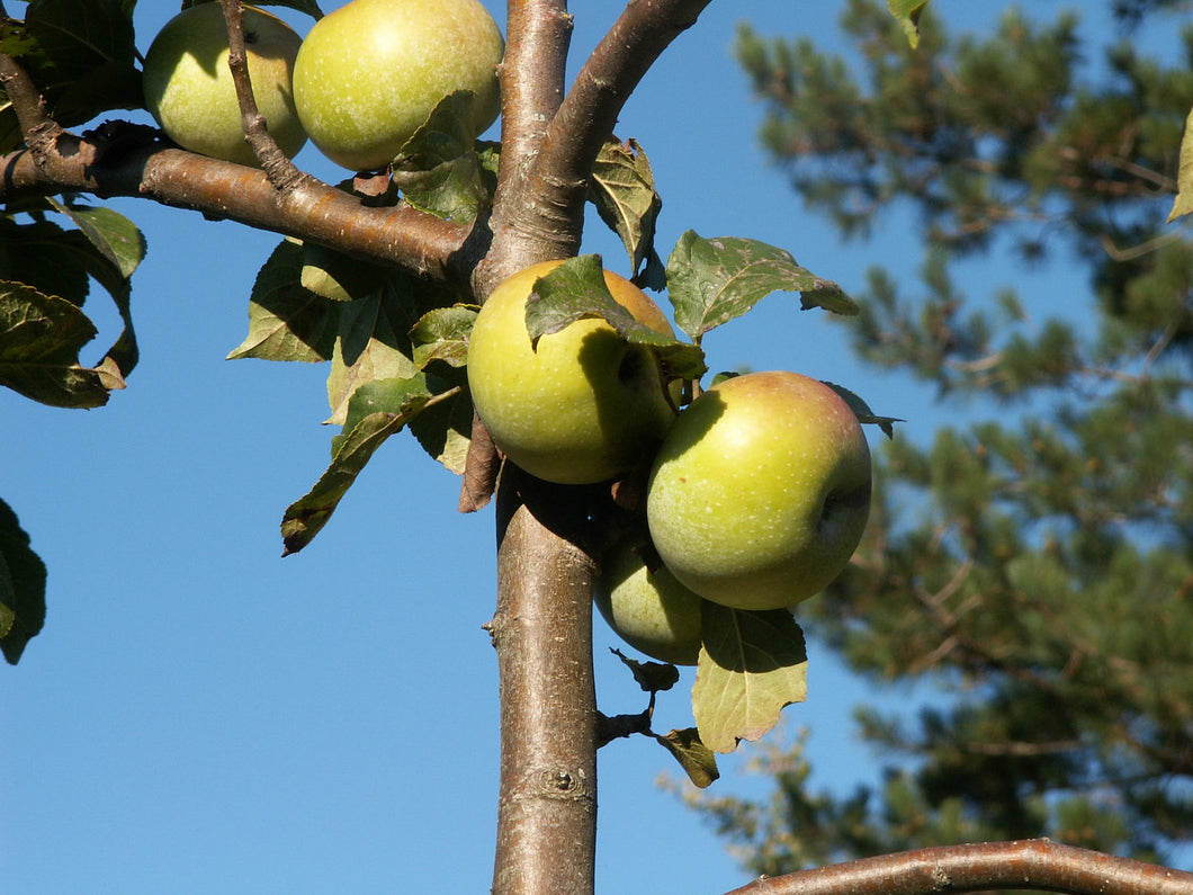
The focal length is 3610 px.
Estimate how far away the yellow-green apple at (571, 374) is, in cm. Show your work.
Edges: (559, 260), (559, 483)
True size ≈ 6.8 cm
Size in pixels = 483 - 260 = 223 px
Depth = focal length * true size / size in pixels = 3610 * 6.8 / 223 = 110.1 cm
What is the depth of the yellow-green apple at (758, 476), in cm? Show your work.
Edges: (758, 372), (758, 611)
True size ≈ 7.3 cm
Size in pixels = 611 - 372 = 239 px
Depth = focal length * true size / size in pixels = 3610 * 7.3 / 239 = 110.3 cm
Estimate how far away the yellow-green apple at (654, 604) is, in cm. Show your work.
Edges: (602, 568), (700, 650)
True size ≈ 4.1 cm
Size in pixels = sqrt((700 - 602)^2 + (650 - 568)^2) = 128 px
Depth = focal length * true size / size in pixels = 3610 * 4.1 / 128 = 115.6 cm
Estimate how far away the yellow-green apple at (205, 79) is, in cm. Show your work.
Edges: (218, 3), (218, 160)
True size ≈ 5.5 cm
Size in pixels = 160 - 3 = 157 px
Depth = focal length * true size / size in pixels = 3610 * 5.5 / 157 = 126.5 cm
